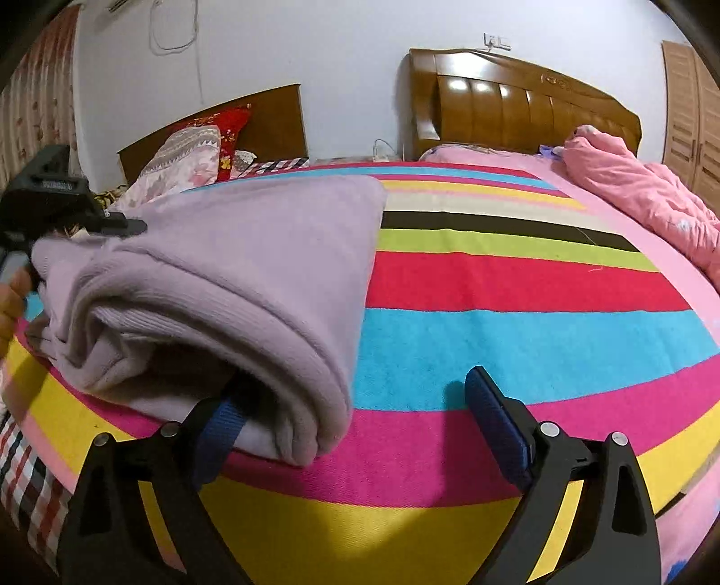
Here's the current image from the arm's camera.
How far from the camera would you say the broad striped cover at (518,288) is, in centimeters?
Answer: The camera is 16.6 centimeters from the broad striped cover at (518,288).
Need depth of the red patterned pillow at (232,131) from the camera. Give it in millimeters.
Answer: Depth: 1140 millimeters.
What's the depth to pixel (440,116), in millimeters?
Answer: It's about 1119 millimeters away.
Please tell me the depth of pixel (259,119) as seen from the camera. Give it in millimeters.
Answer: Depth: 1242 millimeters.
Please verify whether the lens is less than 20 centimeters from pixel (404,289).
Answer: Yes.
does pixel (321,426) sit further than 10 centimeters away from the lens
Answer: No.
